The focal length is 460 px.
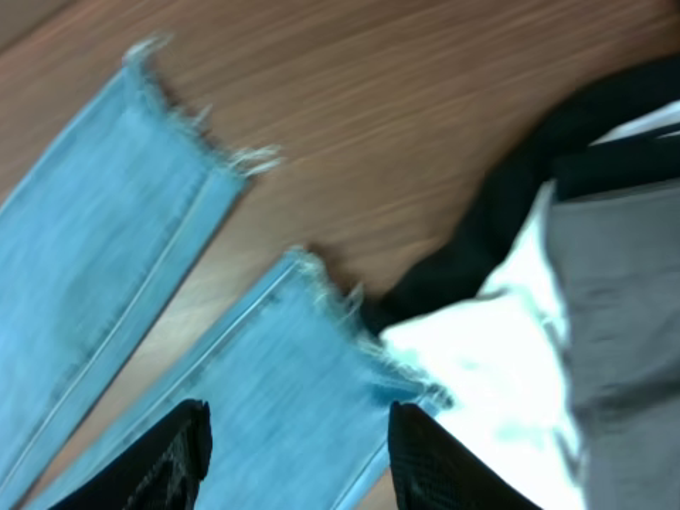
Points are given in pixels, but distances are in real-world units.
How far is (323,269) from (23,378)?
0.269 m

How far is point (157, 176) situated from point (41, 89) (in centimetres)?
11.7

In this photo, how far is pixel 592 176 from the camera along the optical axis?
22.8 cm

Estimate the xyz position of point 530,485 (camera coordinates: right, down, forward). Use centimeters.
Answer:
(9.9, 12.0, 24.8)

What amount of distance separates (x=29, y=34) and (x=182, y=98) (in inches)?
5.38

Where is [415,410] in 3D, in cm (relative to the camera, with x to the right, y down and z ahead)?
(1.4, 2.9, 8.6)

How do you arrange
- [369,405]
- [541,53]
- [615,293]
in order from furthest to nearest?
[369,405], [541,53], [615,293]

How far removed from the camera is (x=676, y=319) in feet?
0.718

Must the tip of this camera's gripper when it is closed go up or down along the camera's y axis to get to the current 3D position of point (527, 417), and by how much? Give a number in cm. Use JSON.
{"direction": "down", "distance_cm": 5.0}

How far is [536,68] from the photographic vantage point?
0.818 ft

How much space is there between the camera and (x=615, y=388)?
232 millimetres

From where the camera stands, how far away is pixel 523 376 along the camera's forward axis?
24.7cm

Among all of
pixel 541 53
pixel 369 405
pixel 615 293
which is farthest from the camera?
pixel 369 405

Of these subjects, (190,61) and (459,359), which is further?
(190,61)

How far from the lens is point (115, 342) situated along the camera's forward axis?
32.5 centimetres

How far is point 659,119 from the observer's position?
22.5 cm

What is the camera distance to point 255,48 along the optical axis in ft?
0.919

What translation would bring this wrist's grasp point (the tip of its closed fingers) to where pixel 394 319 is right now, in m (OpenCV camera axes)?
(0.039, 0.002, 0.168)

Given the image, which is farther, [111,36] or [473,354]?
[111,36]

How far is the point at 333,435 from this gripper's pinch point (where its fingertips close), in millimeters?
215

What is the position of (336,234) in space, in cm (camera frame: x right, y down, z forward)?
(-0.3, -1.2, 28.1)

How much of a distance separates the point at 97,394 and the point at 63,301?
0.249ft

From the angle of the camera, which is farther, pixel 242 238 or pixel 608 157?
pixel 242 238

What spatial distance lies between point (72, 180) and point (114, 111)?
0.061 meters

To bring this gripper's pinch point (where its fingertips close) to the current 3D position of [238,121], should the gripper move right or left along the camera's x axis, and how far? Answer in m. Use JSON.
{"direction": "left", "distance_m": 0.056}

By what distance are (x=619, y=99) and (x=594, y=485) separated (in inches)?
7.42

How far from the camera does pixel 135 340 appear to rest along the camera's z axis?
321mm
